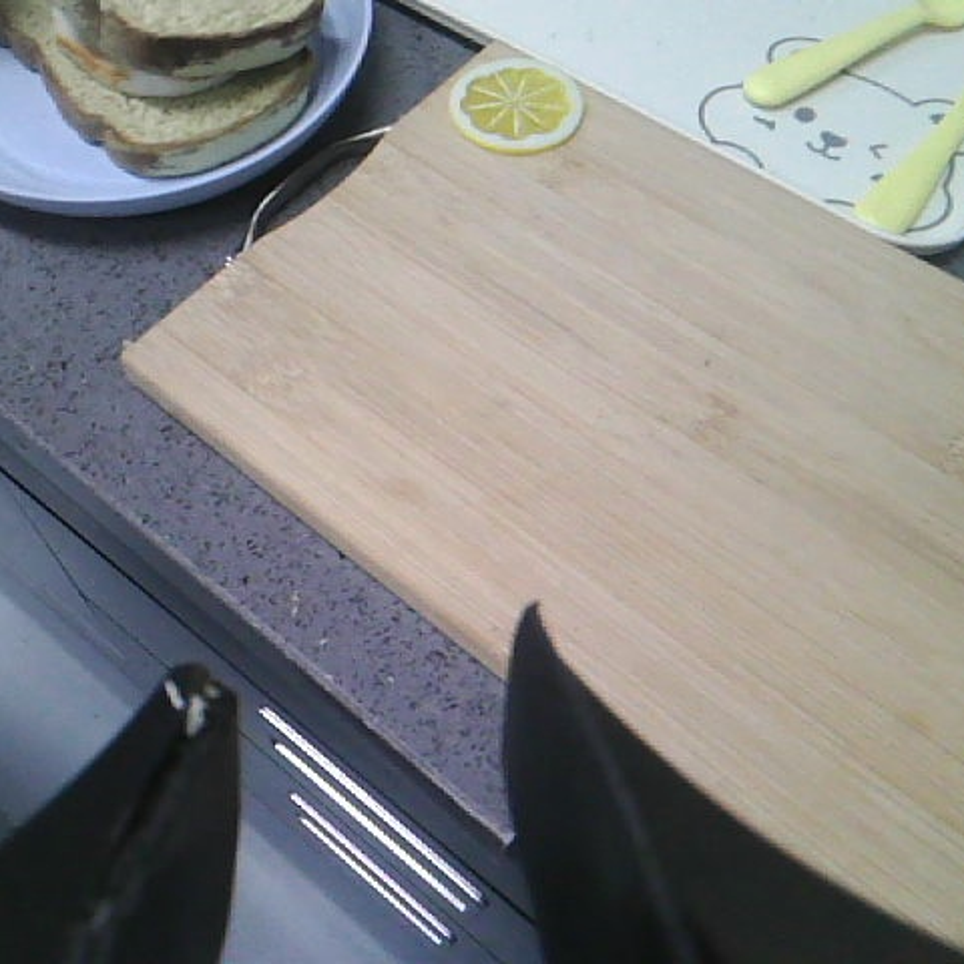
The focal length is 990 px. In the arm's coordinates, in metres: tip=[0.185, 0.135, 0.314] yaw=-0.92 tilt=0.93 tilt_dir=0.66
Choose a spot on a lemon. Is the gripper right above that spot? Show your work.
Lemon: pixel (515, 105)
Going straight down, the gripper lands at: (374, 940)
Error right in the image ≈ 0.068 m
Error up in the image ≈ 0.328 m
Image right, in the arm's axes = (cos(yaw), sin(yaw)) = (cos(-0.92), sin(-0.92)) = (0.606, -0.796)
Image up, in the arm's axes = (-sin(yaw), cos(yaw)) = (0.796, 0.606)
Move = error right × image right + error up × image up = 0.068 × (0.606, -0.796) + 0.328 × (0.796, 0.606) = (0.302, 0.145) m
New position = tip + move = (0.185, 0.135) + (0.302, 0.145) = (0.487, 0.280) m
Length of the move = √(0.302² + 0.145²) = 0.335 m
Lined up (within 0.02 m)? 0.335 ≥ 0.02, so no
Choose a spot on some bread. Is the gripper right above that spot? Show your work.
Bread: pixel (153, 135)
Going straight down, the gripper lands at: (374, 940)
Error right in the image ≈ -0.089 m
Error up in the image ≈ 0.315 m
Image right, in the arm's axes = (cos(yaw), sin(yaw)) = (cos(-0.92), sin(-0.92)) = (0.606, -0.796)
Image up, in the arm's axes = (-sin(yaw), cos(yaw)) = (0.796, 0.606)
Move = error right × image right + error up × image up = -0.089 × (0.606, -0.796) + 0.315 × (0.796, 0.606) = (0.197, 0.262) m
New position = tip + move = (0.185, 0.135) + (0.197, 0.262) = (0.382, 0.397) m
Length of the move = √(0.197² + 0.262²) = 0.328 m
Lined up (within 0.02 m)? 0.328 ≥ 0.02, so no
